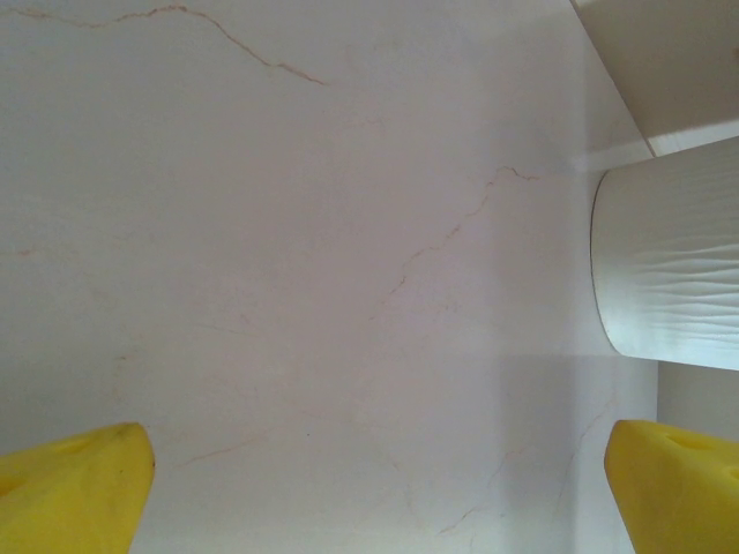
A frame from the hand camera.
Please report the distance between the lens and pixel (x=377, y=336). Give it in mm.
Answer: The depth is 233 mm.
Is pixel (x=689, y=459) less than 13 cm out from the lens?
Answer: Yes.
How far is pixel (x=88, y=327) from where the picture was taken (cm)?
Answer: Its depth is about 14.2 cm.
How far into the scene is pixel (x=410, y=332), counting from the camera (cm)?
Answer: I'd say 25.2 cm.
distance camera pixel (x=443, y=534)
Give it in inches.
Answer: I'd say 10.4 in.
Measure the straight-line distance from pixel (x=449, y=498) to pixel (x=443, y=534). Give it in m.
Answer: I get 0.020 m.
